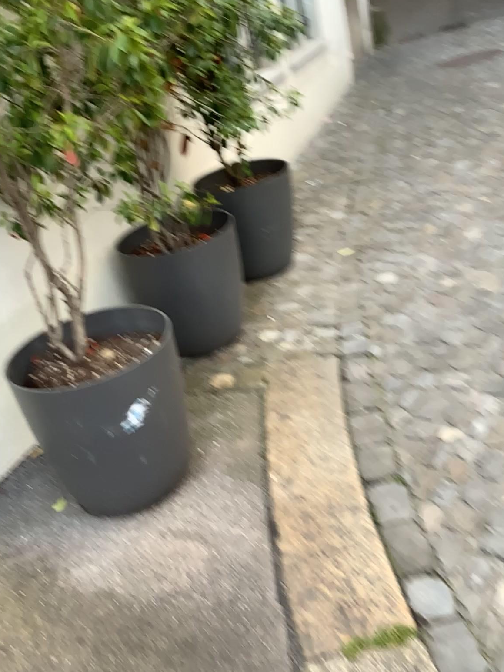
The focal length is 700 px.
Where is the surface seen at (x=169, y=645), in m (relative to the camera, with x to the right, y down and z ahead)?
(-0.21, 0.79, 1.78)

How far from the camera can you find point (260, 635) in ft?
5.76

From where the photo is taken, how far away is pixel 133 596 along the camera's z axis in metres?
1.95

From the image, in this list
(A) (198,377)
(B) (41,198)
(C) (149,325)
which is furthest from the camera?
(A) (198,377)

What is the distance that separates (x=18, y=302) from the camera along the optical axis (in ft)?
8.90

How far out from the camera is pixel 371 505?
2100mm

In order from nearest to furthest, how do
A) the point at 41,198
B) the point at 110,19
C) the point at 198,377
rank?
the point at 110,19 → the point at 41,198 → the point at 198,377

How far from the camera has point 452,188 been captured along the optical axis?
4392 millimetres

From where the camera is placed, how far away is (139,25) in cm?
209

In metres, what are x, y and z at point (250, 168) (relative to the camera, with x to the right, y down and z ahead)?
(-0.01, -0.85, 3.56)

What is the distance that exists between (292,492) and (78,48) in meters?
1.46

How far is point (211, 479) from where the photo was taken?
7.70 feet

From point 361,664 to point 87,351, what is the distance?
123 centimetres

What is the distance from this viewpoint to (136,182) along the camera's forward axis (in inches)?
106

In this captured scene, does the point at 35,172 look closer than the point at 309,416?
Yes

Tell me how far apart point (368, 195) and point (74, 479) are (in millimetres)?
3205

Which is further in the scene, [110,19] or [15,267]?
[15,267]

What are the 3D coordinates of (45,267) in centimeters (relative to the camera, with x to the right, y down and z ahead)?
(-66, -22, 220)

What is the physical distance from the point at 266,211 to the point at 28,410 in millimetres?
1939

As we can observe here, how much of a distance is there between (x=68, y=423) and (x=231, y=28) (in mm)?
1880

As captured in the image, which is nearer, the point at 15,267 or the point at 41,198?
the point at 41,198

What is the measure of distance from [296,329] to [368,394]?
0.67 metres

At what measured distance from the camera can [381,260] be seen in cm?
369
